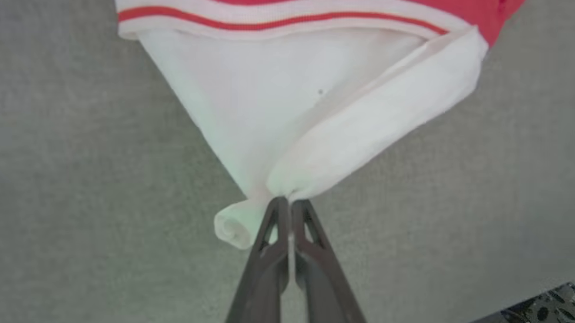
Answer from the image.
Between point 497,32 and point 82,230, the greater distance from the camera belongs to point 497,32.
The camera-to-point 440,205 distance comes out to seventeen centimetres.
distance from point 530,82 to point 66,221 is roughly twenty-seven centimetres
